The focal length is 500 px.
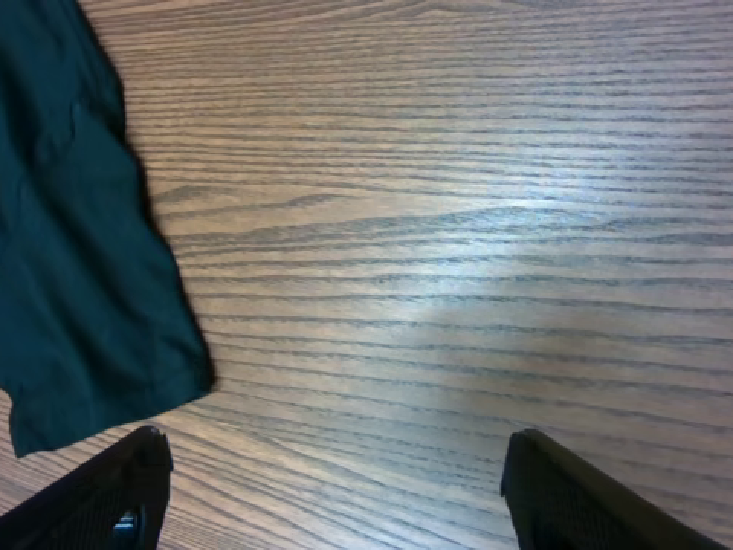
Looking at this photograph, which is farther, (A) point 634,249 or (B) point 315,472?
(B) point 315,472

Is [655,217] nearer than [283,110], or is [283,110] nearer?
[655,217]

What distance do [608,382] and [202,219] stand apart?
198 mm

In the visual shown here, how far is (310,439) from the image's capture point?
233 mm

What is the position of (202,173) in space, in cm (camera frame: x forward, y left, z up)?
(25.0, 8.5, 5.2)

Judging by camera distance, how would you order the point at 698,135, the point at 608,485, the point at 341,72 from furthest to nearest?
the point at 341,72 → the point at 698,135 → the point at 608,485

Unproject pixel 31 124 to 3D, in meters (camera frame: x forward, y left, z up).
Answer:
(0.282, 0.201, 0.090)

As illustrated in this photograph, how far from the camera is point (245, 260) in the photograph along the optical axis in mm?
243

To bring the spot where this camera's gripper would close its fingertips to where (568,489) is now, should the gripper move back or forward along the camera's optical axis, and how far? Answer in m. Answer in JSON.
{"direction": "back", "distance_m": 0.022}

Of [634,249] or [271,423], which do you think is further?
[271,423]

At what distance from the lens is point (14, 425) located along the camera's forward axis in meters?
0.287

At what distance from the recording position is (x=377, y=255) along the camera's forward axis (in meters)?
0.222

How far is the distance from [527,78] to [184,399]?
0.715 ft

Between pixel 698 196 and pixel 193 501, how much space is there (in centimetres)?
26.6

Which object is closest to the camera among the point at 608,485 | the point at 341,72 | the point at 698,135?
the point at 608,485

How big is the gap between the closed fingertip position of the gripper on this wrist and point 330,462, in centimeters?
14.5

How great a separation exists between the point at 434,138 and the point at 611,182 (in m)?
0.071

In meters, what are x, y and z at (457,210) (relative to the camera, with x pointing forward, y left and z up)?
(0.211, -0.038, 0.027)

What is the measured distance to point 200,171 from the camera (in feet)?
0.823

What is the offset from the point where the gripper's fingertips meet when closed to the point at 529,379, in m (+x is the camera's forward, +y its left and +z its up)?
(0.108, -0.071, -0.007)

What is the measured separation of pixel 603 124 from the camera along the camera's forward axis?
19.4cm

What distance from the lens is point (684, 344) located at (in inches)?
7.34

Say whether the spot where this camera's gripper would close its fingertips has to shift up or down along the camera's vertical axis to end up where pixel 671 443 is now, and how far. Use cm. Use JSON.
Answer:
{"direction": "down", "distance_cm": 2.8}

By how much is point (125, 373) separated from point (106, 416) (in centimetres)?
2.9

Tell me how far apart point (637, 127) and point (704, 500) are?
5.42 inches

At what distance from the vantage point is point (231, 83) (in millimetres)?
245

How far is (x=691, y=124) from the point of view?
0.185 meters
